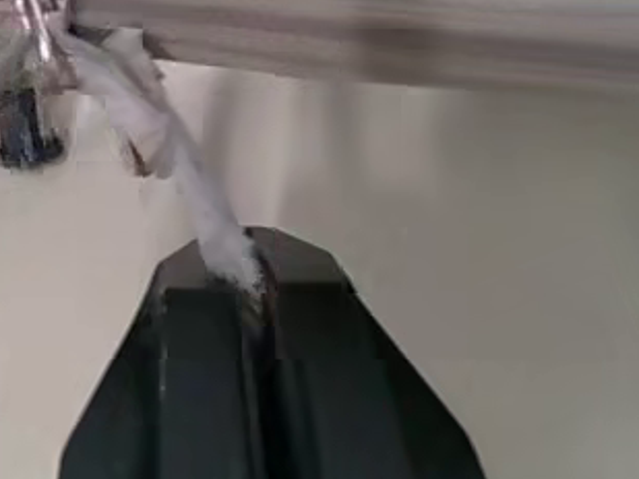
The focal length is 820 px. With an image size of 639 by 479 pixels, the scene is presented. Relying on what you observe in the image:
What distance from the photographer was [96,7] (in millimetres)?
82

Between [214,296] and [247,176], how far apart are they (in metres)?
0.079

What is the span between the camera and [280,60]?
80 mm

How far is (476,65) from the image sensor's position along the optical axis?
7.4cm

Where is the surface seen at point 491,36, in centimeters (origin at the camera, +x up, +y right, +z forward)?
(1.8, 1.4, 7.2)

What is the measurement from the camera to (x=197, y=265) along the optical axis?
0.082 m

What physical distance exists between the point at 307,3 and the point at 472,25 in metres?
0.015

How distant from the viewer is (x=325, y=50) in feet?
0.253

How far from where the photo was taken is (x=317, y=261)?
0.081m

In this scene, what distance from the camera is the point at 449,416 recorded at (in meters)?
0.069

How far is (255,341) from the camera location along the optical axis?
0.237ft

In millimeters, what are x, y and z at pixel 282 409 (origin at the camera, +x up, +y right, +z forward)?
(-14, -3, 67)

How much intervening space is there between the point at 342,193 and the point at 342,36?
0.214ft

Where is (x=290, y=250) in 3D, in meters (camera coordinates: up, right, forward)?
(-0.001, -0.003, 0.083)

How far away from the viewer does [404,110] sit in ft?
0.465
